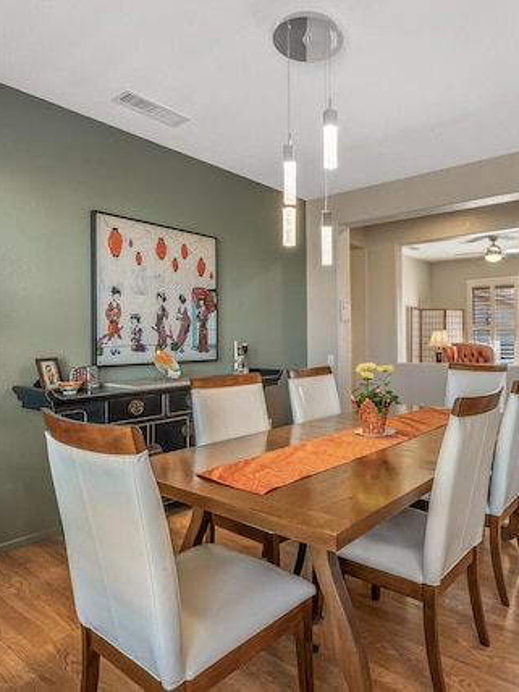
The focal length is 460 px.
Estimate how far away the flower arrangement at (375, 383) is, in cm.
230.5
